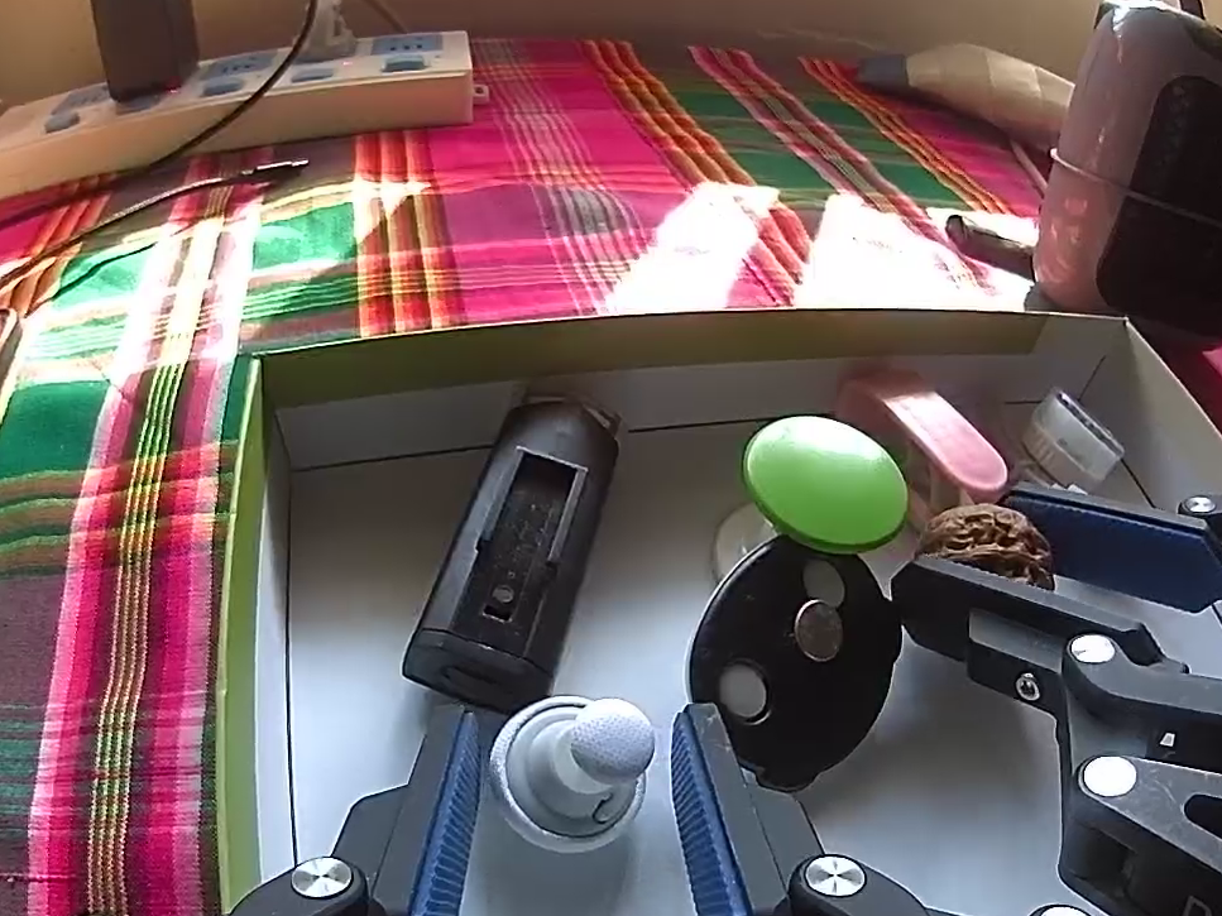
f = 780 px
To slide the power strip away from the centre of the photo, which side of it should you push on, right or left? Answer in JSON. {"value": "right"}
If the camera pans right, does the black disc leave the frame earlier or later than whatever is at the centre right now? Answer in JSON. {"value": "later"}
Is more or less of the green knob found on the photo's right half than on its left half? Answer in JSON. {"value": "more"}
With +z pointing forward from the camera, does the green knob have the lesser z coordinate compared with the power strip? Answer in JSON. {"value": "yes"}
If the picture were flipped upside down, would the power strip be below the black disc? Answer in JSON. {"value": "yes"}
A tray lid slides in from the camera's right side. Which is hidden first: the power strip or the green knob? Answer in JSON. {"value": "the green knob"}
